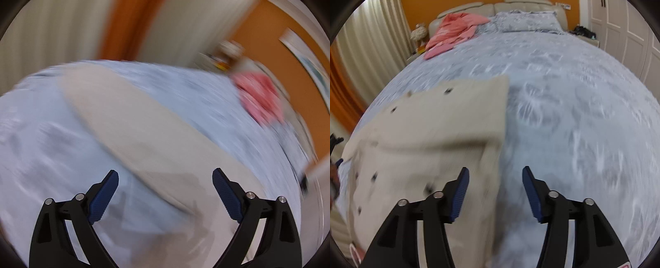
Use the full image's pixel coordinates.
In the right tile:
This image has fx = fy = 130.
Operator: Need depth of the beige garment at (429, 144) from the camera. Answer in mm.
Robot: The beige garment at (429, 144) is at a depth of 207 millimeters.
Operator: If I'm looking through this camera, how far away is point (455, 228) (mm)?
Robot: Point (455, 228) appears at a camera distance of 124 millimeters.
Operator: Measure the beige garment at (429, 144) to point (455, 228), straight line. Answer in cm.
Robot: The vector from the beige garment at (429, 144) to point (455, 228) has a length of 15 centimeters.
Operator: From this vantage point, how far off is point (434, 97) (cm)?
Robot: Point (434, 97) is at a depth of 32 centimeters.
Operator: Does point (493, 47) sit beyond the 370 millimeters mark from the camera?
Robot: yes
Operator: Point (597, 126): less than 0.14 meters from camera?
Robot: no
